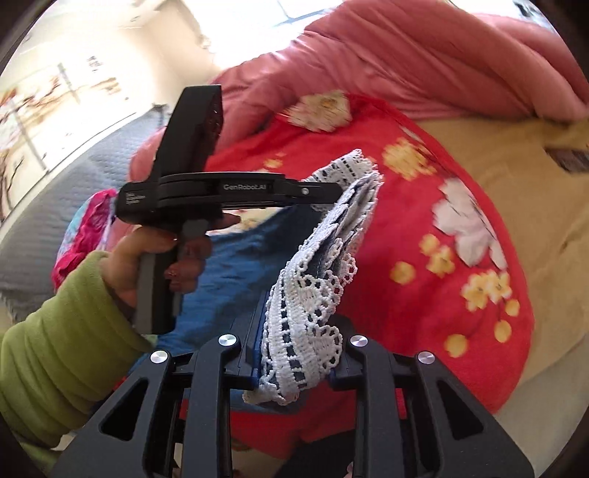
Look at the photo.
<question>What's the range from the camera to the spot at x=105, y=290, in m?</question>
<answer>0.158 m.</answer>
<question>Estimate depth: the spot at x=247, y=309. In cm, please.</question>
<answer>20.3 cm.</answer>
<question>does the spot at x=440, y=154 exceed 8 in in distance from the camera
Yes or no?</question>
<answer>Yes.</answer>
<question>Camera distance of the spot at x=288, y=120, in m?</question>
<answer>0.507 m.</answer>
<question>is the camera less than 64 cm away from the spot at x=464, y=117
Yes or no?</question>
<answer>Yes.</answer>
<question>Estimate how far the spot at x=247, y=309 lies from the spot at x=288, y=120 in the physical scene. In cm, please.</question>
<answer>47.9 cm.</answer>
